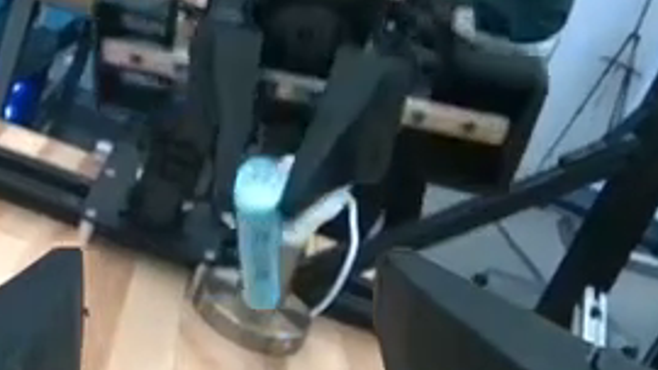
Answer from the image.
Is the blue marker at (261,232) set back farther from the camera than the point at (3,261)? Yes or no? no
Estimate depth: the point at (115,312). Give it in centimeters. 56.4 cm
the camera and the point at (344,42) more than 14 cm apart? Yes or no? yes
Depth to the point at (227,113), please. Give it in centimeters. 30.1 cm
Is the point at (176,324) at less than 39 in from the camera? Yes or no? yes
